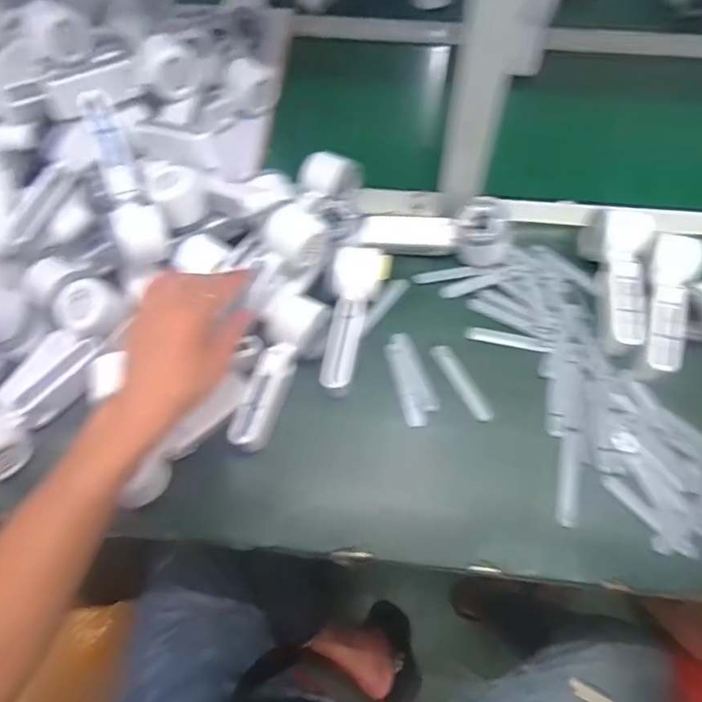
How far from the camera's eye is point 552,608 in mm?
1006

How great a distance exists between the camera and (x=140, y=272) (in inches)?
21.67

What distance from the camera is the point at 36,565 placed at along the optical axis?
350 millimetres

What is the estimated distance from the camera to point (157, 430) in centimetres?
41.9

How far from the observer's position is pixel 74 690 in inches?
27.13

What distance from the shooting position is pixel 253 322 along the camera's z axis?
552 mm

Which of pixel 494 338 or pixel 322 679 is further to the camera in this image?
pixel 322 679

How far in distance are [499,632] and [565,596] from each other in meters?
0.15

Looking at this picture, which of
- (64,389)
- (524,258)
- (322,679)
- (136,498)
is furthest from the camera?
(322,679)

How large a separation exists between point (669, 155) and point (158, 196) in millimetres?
849

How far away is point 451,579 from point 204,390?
0.84 meters

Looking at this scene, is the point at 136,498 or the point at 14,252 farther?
the point at 14,252

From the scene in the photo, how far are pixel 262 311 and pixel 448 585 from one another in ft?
2.63

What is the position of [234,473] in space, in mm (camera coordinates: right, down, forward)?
(-116, 123, 524)

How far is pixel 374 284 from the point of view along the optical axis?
1.943ft

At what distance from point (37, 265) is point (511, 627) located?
3.316ft

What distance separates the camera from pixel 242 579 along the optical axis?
2.460ft

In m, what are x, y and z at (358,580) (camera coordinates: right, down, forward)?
(0.016, 0.489, 1.102)

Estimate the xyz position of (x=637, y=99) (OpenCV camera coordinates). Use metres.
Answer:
(0.460, -0.401, 0.844)

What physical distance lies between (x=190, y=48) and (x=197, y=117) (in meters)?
0.08

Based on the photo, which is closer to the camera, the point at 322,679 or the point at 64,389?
the point at 64,389

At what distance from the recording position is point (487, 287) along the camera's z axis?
0.60 metres

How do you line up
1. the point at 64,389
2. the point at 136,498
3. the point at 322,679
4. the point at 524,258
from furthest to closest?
the point at 322,679 → the point at 524,258 → the point at 64,389 → the point at 136,498
